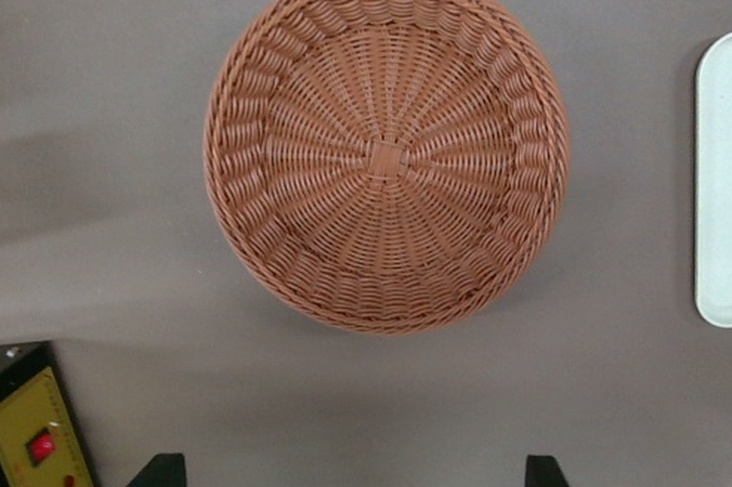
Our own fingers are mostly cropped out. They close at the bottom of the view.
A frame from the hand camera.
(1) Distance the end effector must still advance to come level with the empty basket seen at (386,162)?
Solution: 36.1 centimetres
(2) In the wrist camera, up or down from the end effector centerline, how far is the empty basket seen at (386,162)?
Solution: up: 9.6 centimetres
